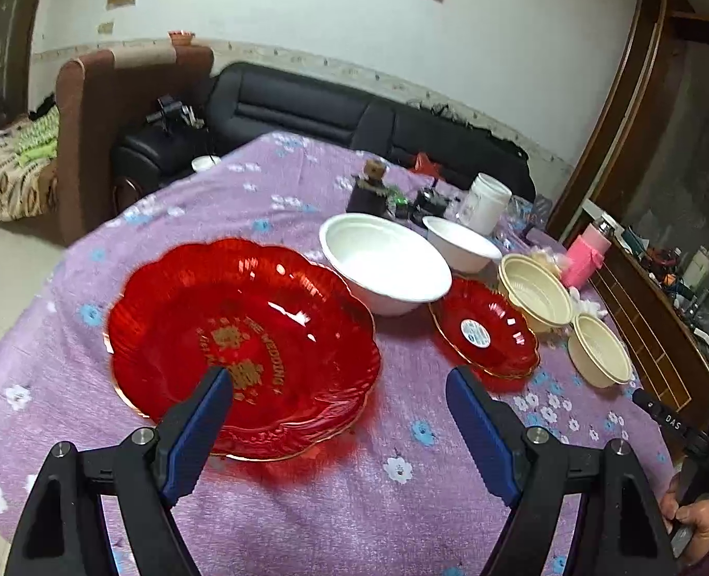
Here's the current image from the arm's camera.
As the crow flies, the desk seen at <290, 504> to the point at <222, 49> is 2065mm.
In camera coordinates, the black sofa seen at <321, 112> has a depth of 1383mm.
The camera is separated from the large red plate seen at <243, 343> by 252mm.
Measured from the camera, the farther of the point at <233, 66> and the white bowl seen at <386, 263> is the point at <233, 66>.
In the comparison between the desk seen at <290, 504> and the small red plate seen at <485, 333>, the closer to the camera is the desk.
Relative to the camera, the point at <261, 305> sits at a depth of 287mm.
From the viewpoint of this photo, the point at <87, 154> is 838mm away.
